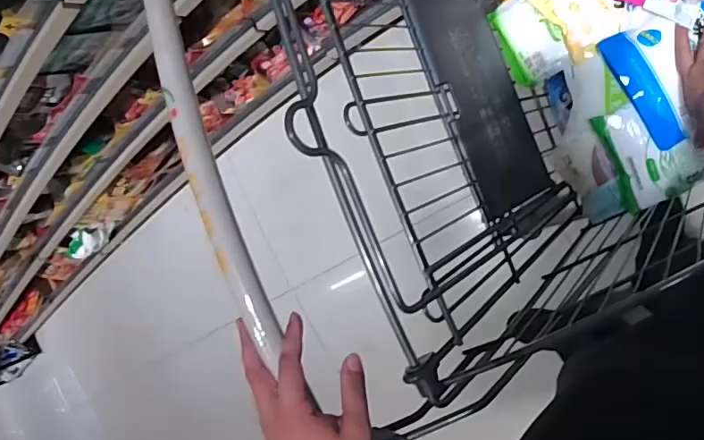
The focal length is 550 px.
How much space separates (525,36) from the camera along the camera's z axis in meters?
0.653

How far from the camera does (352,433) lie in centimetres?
39.0

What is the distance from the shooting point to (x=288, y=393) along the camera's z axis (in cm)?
40.3

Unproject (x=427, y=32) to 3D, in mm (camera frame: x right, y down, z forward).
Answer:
(72, -194, 546)

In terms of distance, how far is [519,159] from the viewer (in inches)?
23.45

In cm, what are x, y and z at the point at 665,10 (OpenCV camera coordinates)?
(34.8, -24.7, 52.2)

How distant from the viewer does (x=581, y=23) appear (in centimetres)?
58.8

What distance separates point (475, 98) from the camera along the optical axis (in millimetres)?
567

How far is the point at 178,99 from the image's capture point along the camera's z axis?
1.400 ft

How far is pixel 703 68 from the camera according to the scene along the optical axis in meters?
0.468

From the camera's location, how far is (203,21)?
1.059 m
